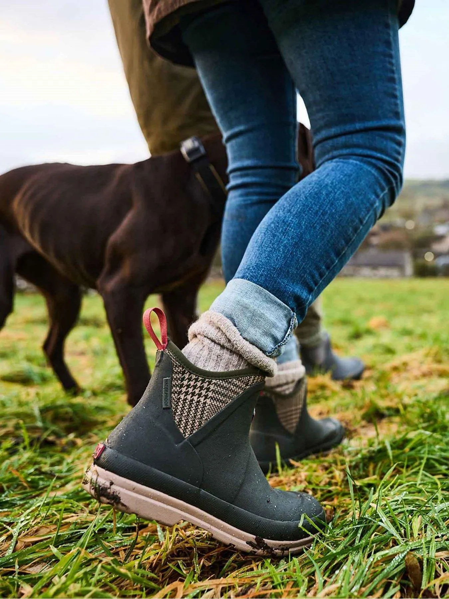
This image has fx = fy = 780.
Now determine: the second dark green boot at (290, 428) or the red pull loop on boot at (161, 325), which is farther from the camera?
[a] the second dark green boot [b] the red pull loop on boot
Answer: a
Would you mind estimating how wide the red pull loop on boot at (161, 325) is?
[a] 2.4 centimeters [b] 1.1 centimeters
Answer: a
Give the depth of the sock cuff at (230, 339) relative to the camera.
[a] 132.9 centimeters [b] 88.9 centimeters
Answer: b
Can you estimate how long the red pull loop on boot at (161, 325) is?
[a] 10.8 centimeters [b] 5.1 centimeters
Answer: b
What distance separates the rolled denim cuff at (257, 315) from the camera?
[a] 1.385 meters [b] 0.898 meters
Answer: b
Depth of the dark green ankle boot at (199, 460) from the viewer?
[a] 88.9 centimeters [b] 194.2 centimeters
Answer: a
